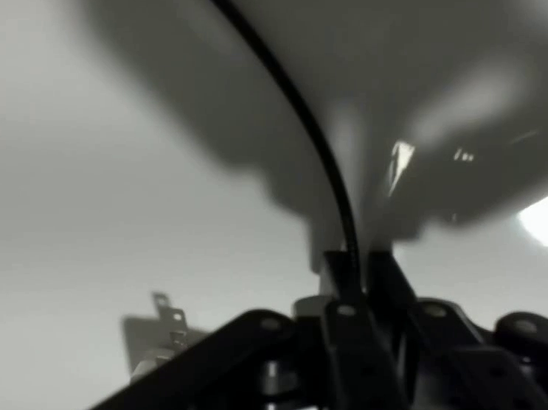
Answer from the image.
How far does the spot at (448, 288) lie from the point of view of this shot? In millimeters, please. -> 177 mm or so.
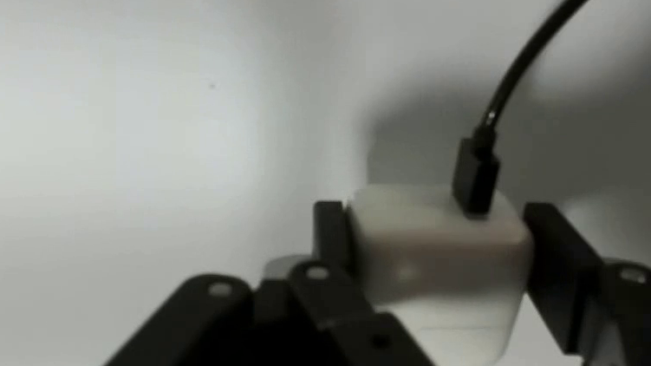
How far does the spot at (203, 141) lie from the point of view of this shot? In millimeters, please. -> 189 mm or so.
